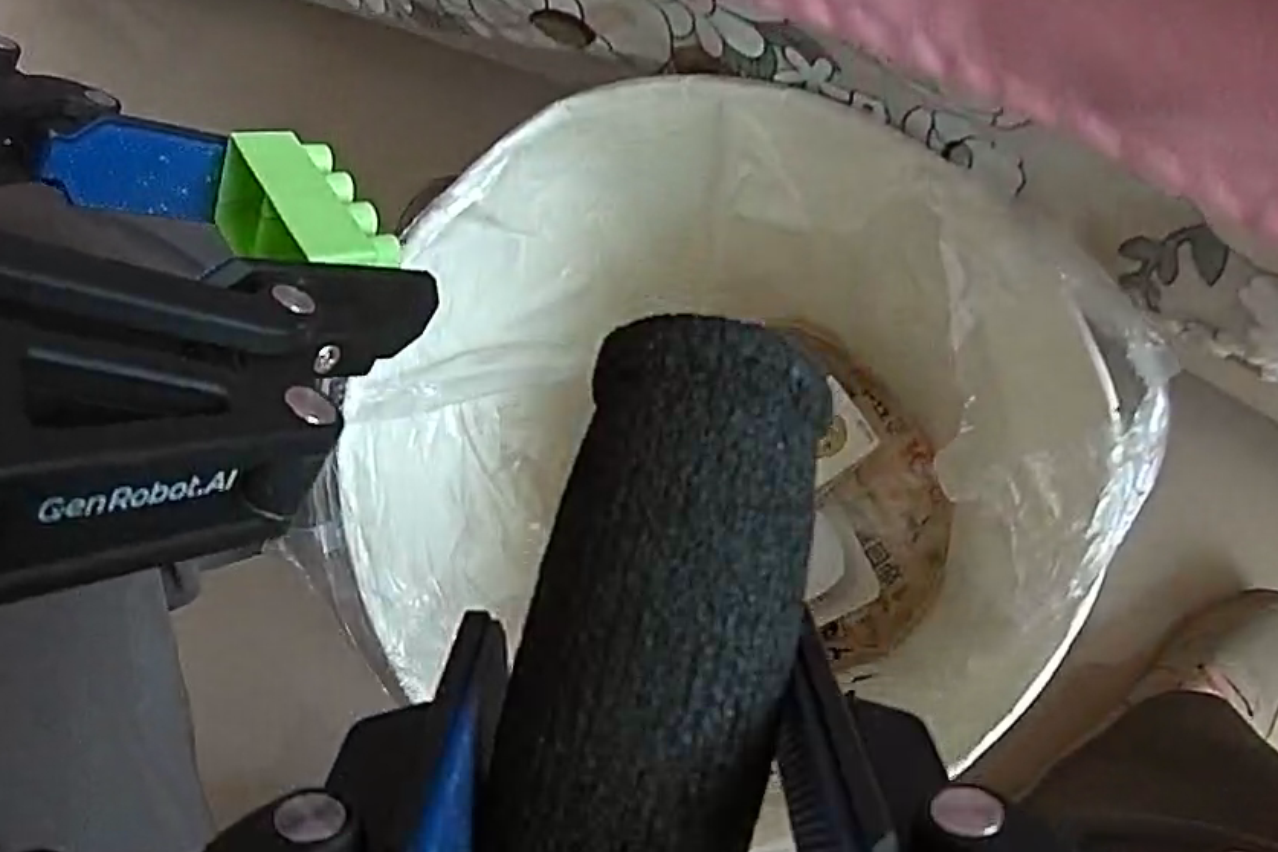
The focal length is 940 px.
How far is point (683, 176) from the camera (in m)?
0.350
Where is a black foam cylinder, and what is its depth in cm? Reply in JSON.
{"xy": [629, 767], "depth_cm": 9.2}
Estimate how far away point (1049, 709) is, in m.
0.494
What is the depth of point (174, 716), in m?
0.280
